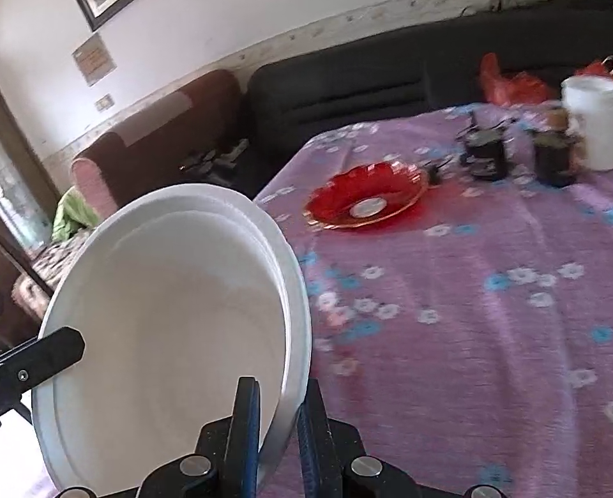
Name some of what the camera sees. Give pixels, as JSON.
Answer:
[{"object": "white jar", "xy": [594, 121]}]

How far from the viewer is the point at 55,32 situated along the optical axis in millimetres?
1970

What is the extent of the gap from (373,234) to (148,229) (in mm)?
317

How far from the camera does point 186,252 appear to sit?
17.5cm

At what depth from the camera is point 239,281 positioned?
16.7 cm

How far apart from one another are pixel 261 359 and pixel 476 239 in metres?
0.302

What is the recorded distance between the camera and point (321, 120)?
5.347ft

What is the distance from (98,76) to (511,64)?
2.364 metres

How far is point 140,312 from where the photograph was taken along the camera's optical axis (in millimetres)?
184

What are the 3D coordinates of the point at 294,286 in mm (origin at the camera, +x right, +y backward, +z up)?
(-4, -121, -12)

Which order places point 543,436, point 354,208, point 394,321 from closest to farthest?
point 543,436
point 394,321
point 354,208

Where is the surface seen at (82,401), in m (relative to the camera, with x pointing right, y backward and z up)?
(-0.111, -0.160, -0.074)

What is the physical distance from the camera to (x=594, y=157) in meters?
0.394

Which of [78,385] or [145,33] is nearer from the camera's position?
[78,385]

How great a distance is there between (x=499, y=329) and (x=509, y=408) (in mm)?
73

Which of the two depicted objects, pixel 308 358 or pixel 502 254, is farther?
pixel 502 254

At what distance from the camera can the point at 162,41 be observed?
1.890 metres

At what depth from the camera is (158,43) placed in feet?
6.242
